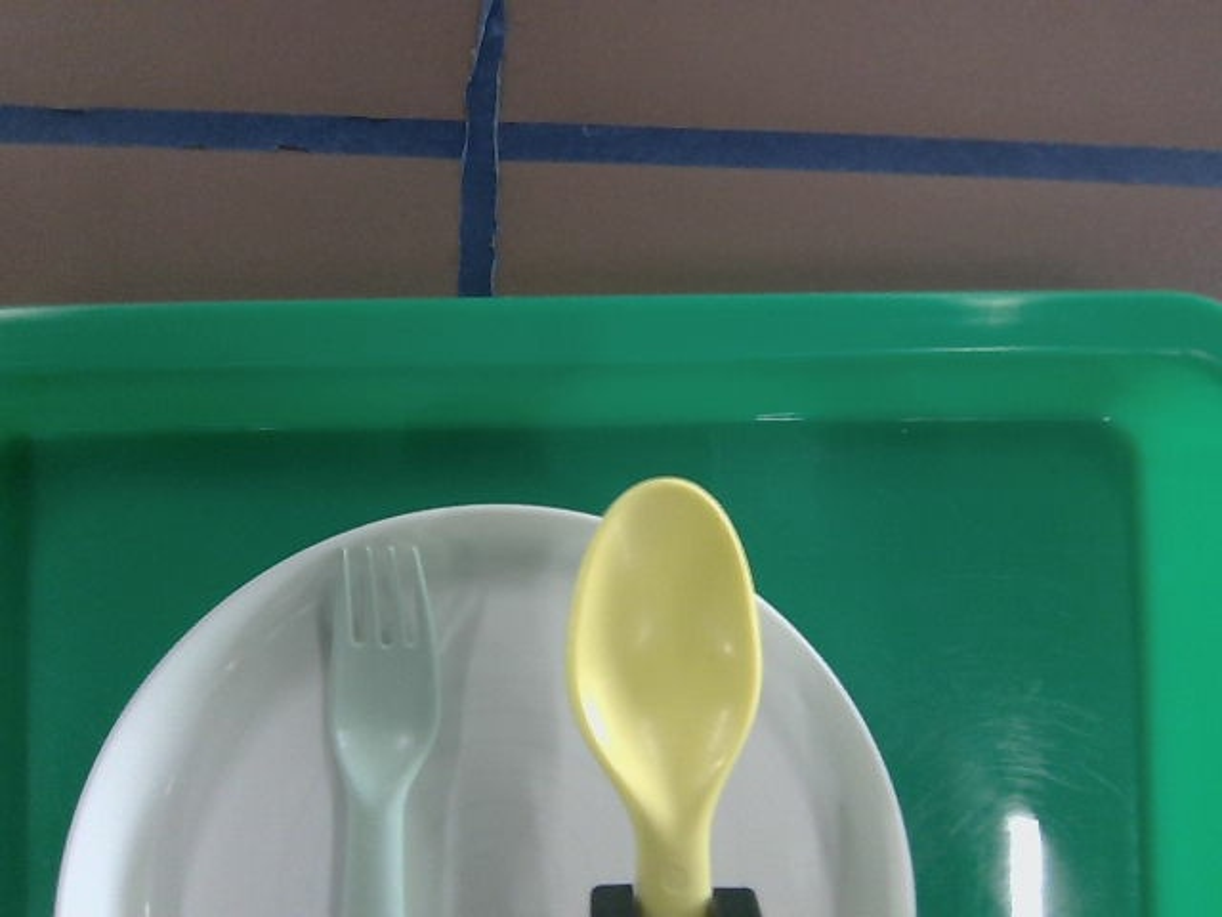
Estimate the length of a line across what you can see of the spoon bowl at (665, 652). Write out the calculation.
Real size ≈ 3.4 cm
Edges: (569, 697), (758, 697)
Size in pixels = 758 - 569 = 189 px
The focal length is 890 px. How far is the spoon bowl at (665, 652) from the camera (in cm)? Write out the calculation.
Depth = focal length · real size / size in pixels = 890 · 3.4 / 189 = 16.0 cm
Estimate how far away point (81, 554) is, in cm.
20.9
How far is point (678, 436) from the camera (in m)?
0.22
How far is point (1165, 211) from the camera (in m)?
0.23
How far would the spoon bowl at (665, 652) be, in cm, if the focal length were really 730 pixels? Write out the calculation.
Depth = focal length · real size / size in pixels = 730 · 3.4 / 189 = 13.1 cm
